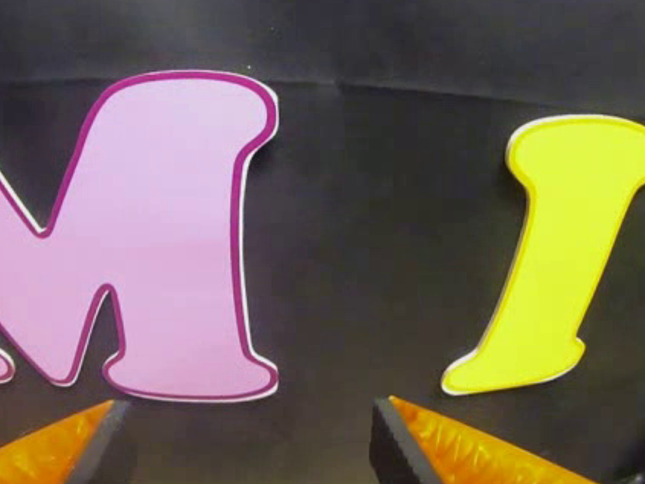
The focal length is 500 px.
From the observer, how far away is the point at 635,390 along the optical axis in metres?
0.491

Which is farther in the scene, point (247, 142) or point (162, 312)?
point (162, 312)

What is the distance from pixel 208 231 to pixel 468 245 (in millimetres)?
190

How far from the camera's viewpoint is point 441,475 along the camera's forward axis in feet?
0.334

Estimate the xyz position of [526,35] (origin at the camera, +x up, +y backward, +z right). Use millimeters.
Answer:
(156, -292, 149)

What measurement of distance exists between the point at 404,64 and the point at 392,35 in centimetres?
2.3

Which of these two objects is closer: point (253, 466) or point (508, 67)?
point (508, 67)

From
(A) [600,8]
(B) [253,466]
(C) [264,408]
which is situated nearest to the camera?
(A) [600,8]

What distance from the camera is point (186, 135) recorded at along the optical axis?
29.1cm

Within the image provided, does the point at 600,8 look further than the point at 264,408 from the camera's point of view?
No

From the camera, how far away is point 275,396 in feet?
1.308

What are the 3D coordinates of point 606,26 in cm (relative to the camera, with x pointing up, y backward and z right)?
(17.6, -29.5, 22.7)

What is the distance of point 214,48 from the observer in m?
0.273

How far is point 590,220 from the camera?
0.360 m

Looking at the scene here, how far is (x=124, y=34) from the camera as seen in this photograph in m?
0.261

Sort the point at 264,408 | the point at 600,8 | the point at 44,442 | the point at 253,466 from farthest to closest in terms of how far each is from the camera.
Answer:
the point at 253,466 → the point at 264,408 → the point at 600,8 → the point at 44,442

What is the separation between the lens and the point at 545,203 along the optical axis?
13.61 inches

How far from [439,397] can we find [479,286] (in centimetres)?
13.6

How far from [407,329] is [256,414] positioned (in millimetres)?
158

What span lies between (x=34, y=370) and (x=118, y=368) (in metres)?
0.084

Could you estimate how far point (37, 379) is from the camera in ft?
1.208

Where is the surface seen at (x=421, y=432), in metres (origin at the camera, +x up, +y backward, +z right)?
(-0.061, -0.126, 0.029)

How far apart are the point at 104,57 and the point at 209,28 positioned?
0.071m
